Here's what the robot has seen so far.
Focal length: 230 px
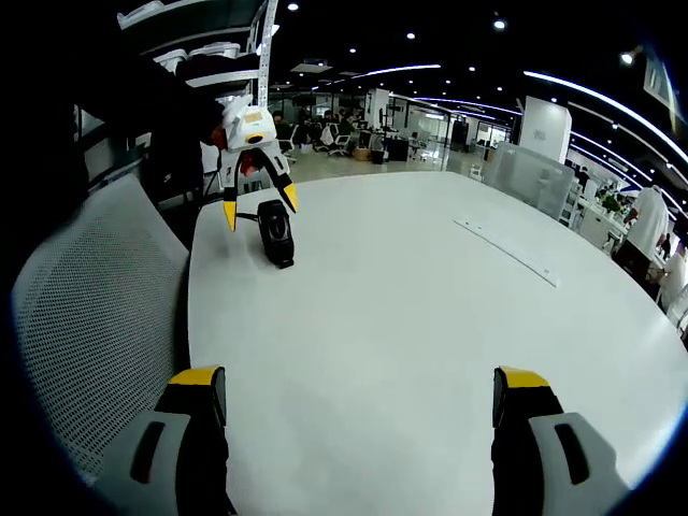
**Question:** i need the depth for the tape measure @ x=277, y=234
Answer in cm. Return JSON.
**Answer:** {"result_cm": 33.1}

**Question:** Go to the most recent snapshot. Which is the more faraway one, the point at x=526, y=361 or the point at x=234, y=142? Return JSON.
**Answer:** {"result": "point at x=234, y=142"}

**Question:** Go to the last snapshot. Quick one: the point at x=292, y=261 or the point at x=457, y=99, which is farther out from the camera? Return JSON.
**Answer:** {"result": "point at x=457, y=99"}

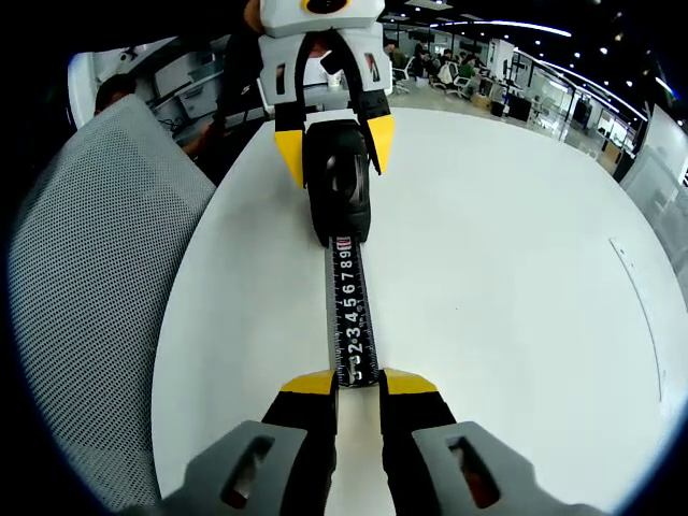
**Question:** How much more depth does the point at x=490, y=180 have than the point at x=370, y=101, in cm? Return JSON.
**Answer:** {"result_cm": 10.3}

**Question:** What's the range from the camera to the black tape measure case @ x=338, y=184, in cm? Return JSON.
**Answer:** {"result_cm": 14.8}

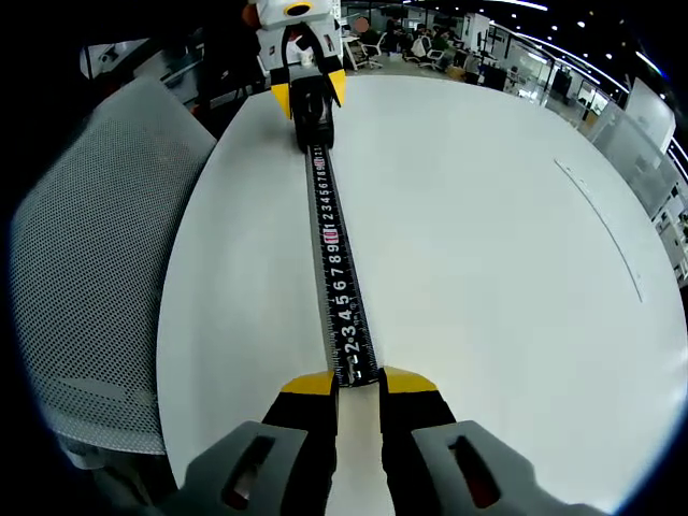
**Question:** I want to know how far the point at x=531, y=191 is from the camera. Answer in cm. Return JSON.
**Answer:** {"result_cm": 21.1}

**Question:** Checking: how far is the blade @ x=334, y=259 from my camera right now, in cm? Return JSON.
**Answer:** {"result_cm": 15.4}

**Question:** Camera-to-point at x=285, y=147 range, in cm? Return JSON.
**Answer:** {"result_cm": 25.6}

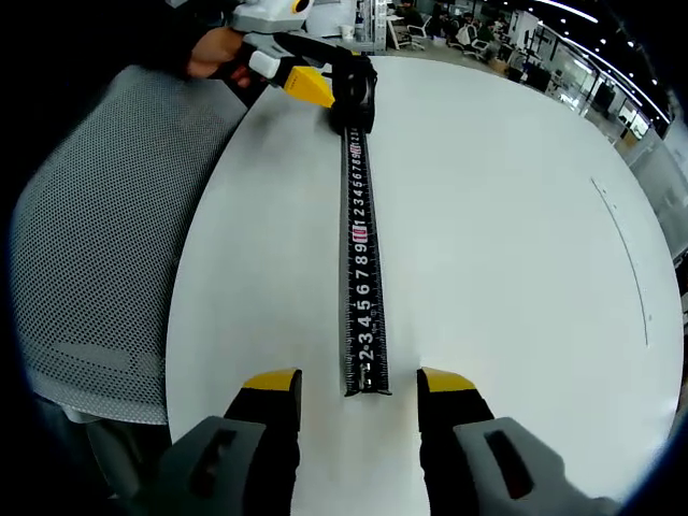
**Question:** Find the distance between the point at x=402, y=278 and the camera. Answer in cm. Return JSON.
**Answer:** {"result_cm": 15.2}

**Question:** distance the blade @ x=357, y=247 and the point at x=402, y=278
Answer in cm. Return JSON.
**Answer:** {"result_cm": 3.7}

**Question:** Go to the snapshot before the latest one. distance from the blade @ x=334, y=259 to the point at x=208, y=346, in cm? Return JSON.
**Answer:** {"result_cm": 11.4}

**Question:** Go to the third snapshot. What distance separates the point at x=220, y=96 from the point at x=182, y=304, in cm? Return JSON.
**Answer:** {"result_cm": 109.8}

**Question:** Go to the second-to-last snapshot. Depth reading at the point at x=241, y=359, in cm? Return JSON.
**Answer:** {"result_cm": 13.0}

